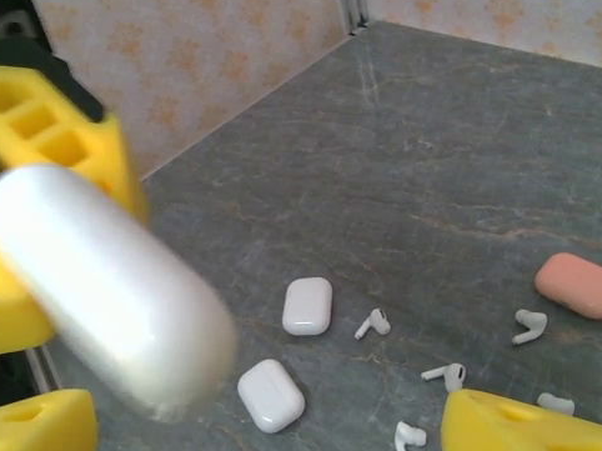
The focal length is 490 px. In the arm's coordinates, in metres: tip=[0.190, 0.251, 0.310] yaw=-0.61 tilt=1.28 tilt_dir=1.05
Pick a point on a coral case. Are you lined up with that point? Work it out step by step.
Coral case: pixel (581, 285)
Spot straight below the gripper: below the image
Error right in the image ≈ 0.174 m
Error up in the image ≈ 0.202 m
Image right, in the arm's axes = (cos(yaw), sin(yaw)) = (cos(-0.61), sin(-0.61)) = (0.820, -0.573)
Image up, in the arm's axes = (-sin(yaw), cos(yaw)) = (0.573, 0.820)
Move = error right × image right + error up × image up = 0.174 × (0.820, -0.573) + 0.202 × (0.573, 0.820) = (0.258, 0.066) m
Goal = tip + move = (0.190, 0.251) + (0.258, 0.066) = (0.448, 0.317) m
Length of the move = √(0.258² + 0.066²) = 0.266 m
Lined up (within 0.02 m)? 0.266 ≥ 0.02, so no
